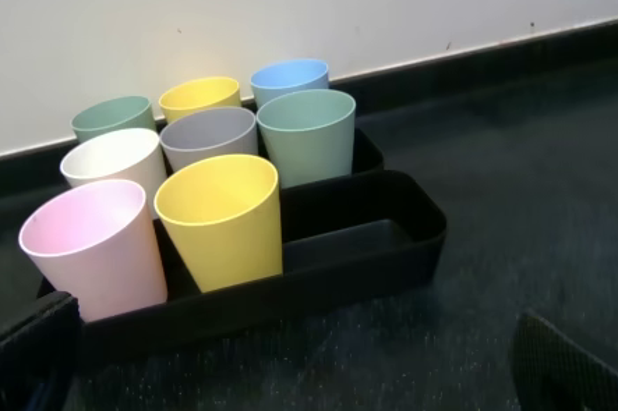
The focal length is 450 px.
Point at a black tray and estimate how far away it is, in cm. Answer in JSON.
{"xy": [363, 223], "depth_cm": 35.0}
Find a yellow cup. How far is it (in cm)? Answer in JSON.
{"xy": [218, 197], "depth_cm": 30.1}
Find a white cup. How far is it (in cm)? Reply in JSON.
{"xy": [112, 158], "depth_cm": 36.1}
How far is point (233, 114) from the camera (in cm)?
37.3
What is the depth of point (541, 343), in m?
0.088
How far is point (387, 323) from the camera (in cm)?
27.4
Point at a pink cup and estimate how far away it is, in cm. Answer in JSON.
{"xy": [119, 284], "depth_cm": 26.0}
